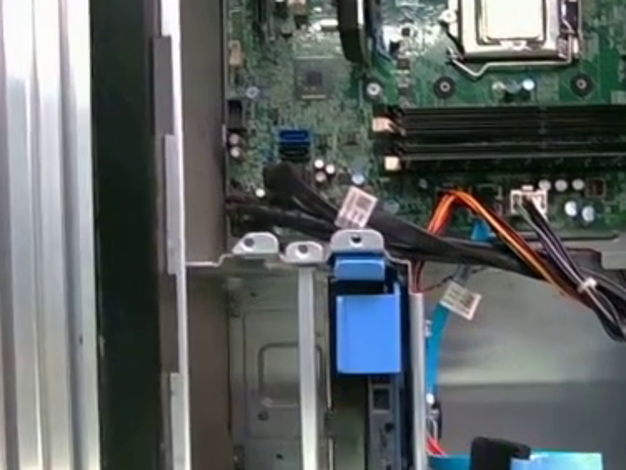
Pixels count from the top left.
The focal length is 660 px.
<question>depth from camera for the grey metal drive cage located at 272,394
Use a full sentence.</question>
<answer>As far as I can tell, the grey metal drive cage located at 272,394 is 0.372 meters from the camera.</answer>
<question>Relative to the camera, is point 415,445 farther off than point 575,74?</question>
<answer>no</answer>
<question>depth from camera for point 20,110
Use a full sentence.</question>
<answer>The depth of point 20,110 is 0.408 meters.</answer>
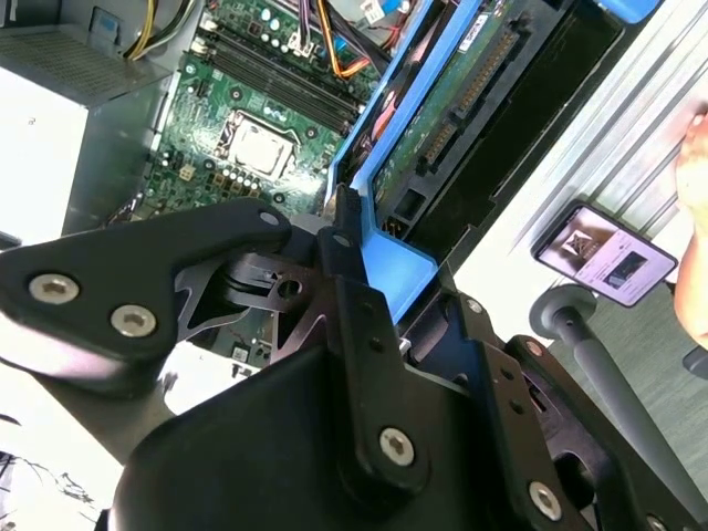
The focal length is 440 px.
<question>depth from camera for the blue rail located at 387,260
Use a full sentence.</question>
<answer>As far as I can tell, the blue rail located at 387,260 is 0.129 meters from the camera.</answer>
<question>Relative to the camera, is point 283,383 farther off than point 666,73?</question>
<answer>no</answer>
<question>depth from camera for point 113,456
Use a full sentence.</question>
<answer>The depth of point 113,456 is 0.059 meters.</answer>
